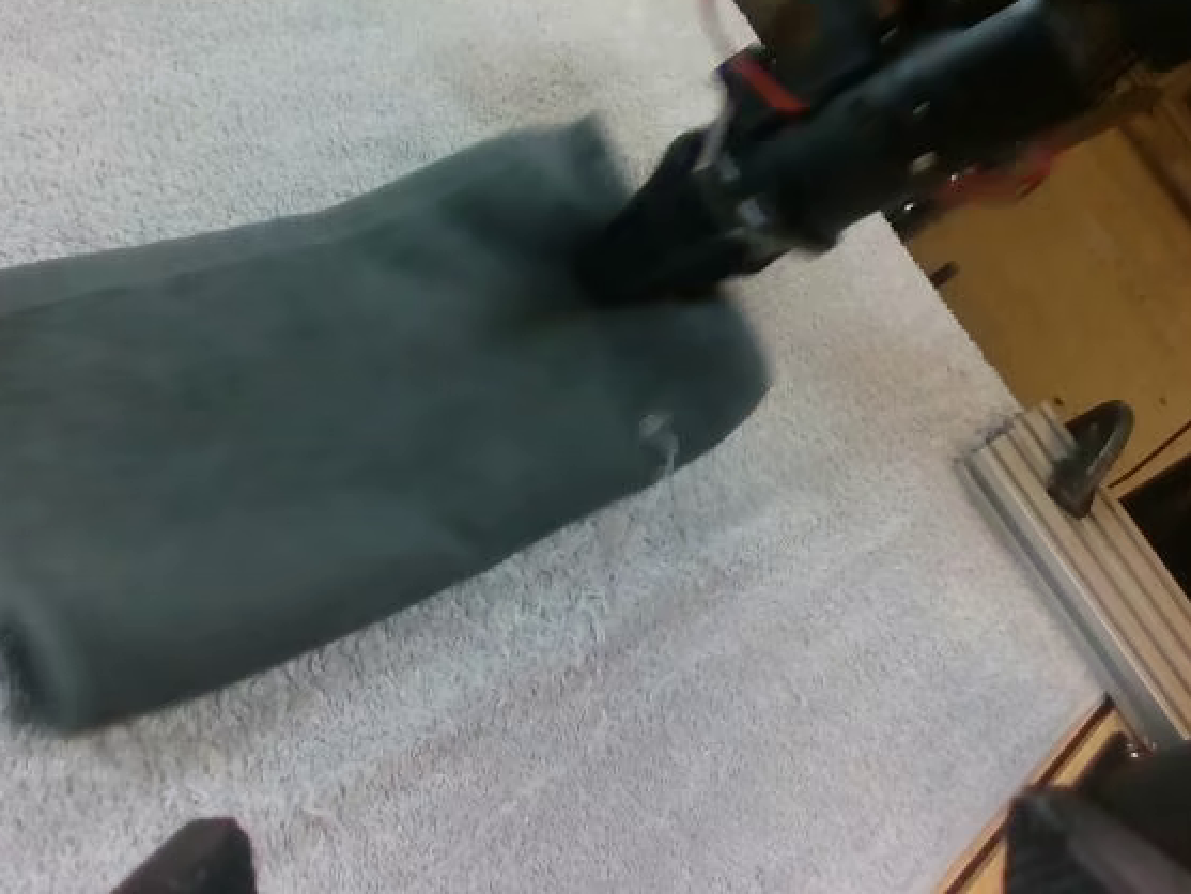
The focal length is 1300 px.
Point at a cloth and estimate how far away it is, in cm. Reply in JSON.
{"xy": [206, 454], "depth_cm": 38.5}
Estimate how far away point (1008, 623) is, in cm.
58.1
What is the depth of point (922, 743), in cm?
51.3
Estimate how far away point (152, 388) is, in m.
0.385
